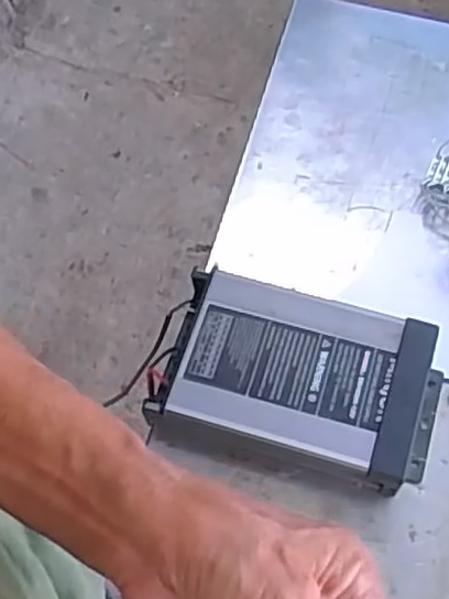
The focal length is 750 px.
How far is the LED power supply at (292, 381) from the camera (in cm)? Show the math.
Opposite edges: (148, 375), (430, 444)
Real size ~ 19.9 cm
Size in pixels = sqrt((430 - 148)**2 + (444 - 375)**2) = 290 px
Distance from the camera = focal length * real size / size in pixels = 750 * 19.9 / 290 = 51.5 cm
